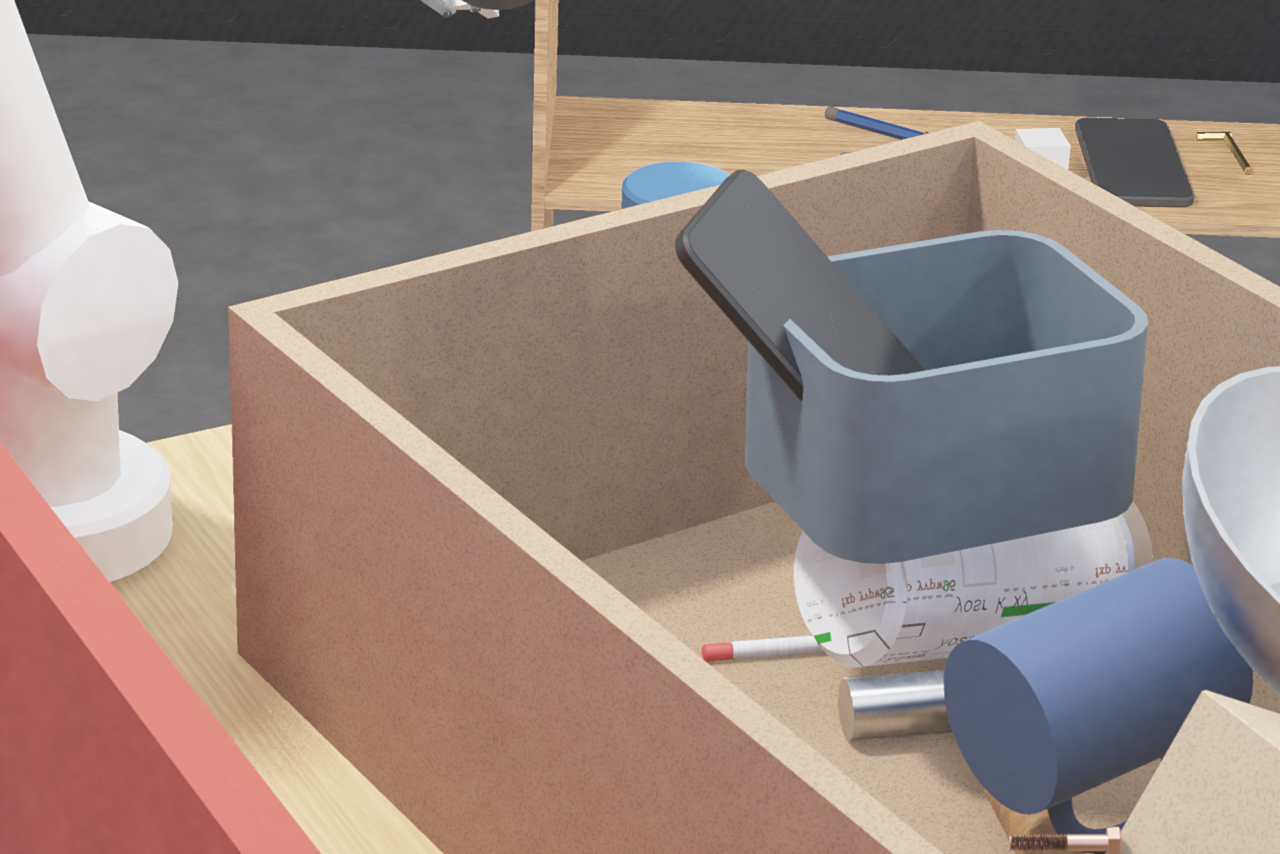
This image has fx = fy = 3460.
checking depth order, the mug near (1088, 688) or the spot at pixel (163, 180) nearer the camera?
The mug near (1088, 688)

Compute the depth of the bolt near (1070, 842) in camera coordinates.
121cm

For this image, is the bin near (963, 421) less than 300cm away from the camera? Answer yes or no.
Yes

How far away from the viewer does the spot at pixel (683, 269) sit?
156cm

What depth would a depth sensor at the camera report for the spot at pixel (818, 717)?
149cm

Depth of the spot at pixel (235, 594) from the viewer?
157cm

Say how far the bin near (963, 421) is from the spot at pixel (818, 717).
17cm

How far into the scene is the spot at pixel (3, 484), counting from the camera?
115cm

